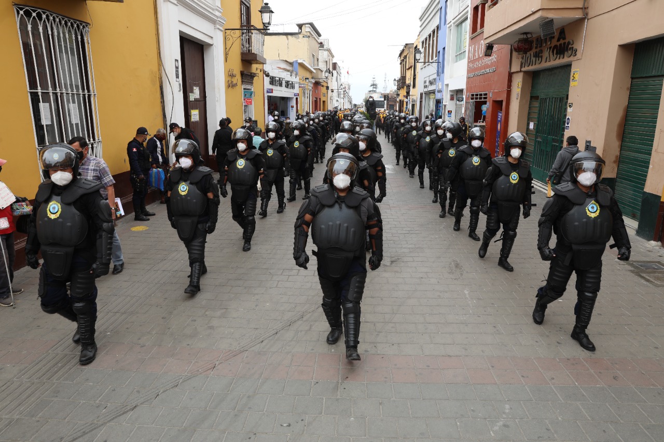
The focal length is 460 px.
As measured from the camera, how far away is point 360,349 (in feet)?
14.6

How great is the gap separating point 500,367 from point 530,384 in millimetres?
308

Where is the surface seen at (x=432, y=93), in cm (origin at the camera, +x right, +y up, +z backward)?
(735, 933, -3381)

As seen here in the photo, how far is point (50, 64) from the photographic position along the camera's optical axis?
7242 millimetres

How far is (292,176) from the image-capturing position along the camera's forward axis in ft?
36.3

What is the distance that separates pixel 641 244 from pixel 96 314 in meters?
8.13

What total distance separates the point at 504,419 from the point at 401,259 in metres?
3.85

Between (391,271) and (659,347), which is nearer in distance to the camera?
(659,347)

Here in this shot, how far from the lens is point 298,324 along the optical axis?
4961 mm

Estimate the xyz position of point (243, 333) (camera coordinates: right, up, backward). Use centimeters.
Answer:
(-91, -116, -477)

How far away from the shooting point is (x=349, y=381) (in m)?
3.93

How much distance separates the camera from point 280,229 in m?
8.82

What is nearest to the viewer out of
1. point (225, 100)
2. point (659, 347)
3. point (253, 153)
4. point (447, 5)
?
point (659, 347)

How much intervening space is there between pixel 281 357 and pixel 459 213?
5.34m

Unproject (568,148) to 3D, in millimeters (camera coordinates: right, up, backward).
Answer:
(4570, 1391, -8961)

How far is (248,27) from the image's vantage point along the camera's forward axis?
16.8m

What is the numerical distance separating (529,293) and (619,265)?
2.02 meters

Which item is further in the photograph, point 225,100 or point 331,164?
point 225,100

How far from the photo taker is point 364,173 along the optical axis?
21.8ft

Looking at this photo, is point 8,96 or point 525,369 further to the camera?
point 8,96

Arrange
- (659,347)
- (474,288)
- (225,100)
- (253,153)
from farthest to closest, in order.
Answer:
(225,100), (253,153), (474,288), (659,347)

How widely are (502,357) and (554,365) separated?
1.42 ft

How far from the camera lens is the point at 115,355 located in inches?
170
